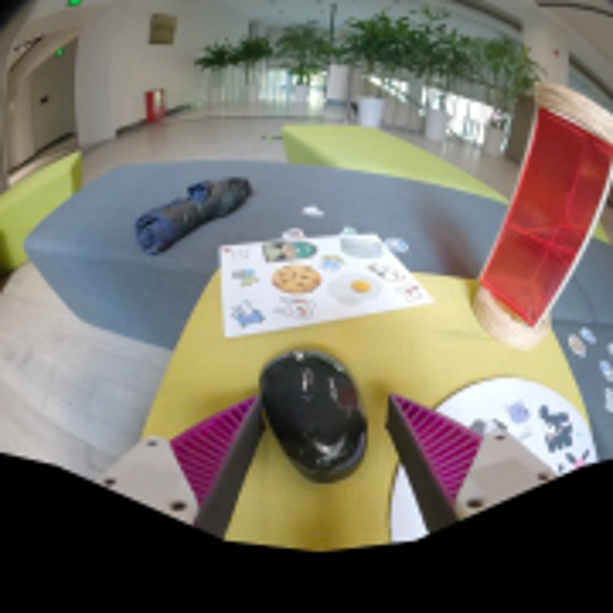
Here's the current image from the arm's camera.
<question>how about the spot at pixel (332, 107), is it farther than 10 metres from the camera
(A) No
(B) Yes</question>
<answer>(A) No</answer>
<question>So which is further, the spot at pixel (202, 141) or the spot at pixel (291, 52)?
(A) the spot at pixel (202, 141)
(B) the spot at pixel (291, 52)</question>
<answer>(B) the spot at pixel (291, 52)</answer>
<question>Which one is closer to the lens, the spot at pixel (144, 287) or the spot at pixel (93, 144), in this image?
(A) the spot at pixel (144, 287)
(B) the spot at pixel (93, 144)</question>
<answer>(A) the spot at pixel (144, 287)</answer>
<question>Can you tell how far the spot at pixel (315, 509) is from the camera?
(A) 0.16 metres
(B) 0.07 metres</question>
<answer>(A) 0.16 metres</answer>
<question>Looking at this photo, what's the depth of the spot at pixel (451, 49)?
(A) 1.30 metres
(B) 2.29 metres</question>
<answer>(B) 2.29 metres</answer>
